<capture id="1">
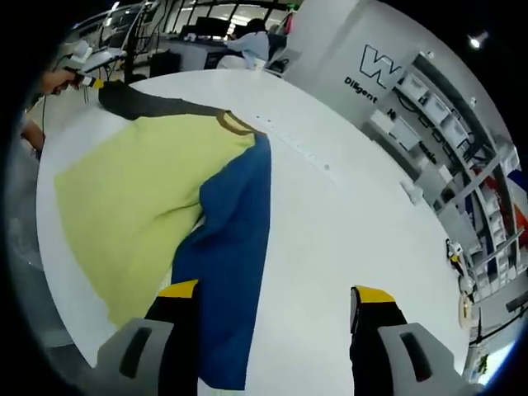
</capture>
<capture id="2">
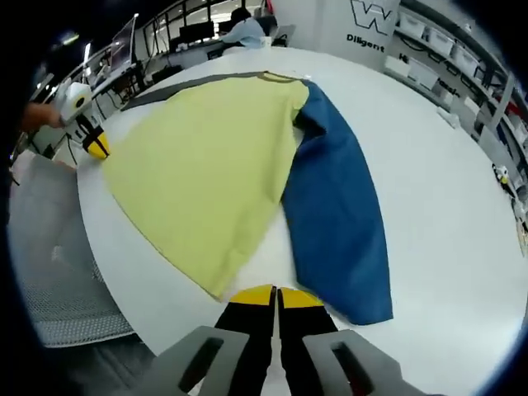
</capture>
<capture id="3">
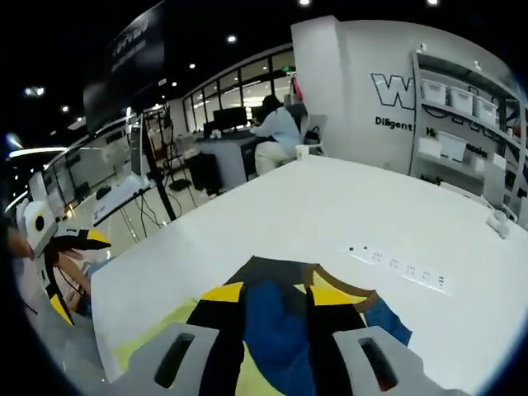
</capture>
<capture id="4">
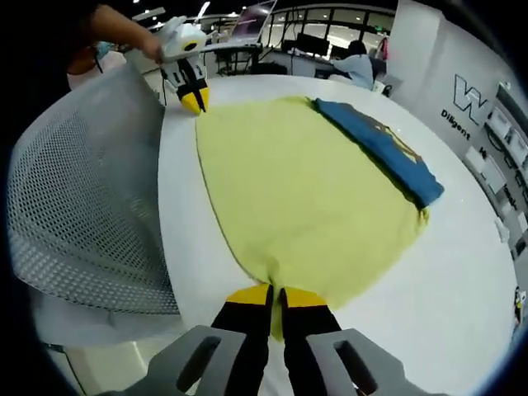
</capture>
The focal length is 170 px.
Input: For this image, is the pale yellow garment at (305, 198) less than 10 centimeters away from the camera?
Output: no
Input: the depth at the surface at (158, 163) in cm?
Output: 18.8 centimeters
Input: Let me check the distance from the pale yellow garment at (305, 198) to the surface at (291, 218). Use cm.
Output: 3.1 centimeters
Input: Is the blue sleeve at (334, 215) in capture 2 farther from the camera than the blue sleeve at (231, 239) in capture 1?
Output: no
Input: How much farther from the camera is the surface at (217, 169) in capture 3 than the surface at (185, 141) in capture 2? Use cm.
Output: 222.4 centimeters
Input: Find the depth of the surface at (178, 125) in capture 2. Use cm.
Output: 23.6 centimeters
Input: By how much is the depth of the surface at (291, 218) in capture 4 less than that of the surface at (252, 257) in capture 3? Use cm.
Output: 18.9 centimeters
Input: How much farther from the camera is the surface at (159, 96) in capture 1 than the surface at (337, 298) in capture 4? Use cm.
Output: 22.6 centimeters
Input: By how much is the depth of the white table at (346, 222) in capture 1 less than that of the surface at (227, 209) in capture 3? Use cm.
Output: 20.8 centimeters
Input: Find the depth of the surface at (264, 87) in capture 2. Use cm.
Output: 30.5 centimeters
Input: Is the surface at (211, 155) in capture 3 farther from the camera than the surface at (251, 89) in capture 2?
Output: yes
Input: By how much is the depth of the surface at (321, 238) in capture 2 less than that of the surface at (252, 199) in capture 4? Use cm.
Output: 2.3 centimeters
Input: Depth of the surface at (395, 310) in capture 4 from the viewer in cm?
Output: 11.2 centimeters
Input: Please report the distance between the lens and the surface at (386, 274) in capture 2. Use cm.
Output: 12.6 centimeters
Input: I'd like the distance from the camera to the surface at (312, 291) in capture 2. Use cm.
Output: 12.2 centimeters
